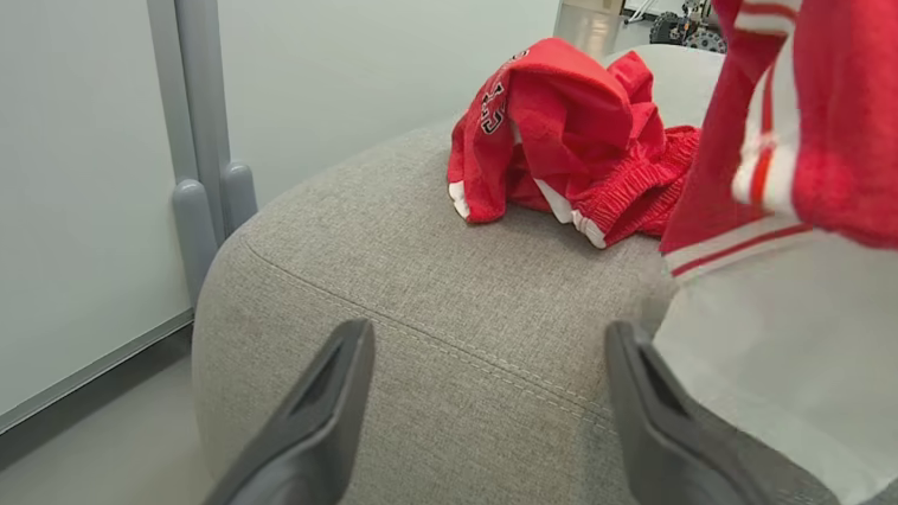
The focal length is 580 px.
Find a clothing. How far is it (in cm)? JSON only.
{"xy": [584, 159], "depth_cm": 33.3}
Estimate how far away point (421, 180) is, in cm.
40.6
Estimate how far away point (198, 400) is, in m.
0.415
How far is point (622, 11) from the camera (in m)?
4.017
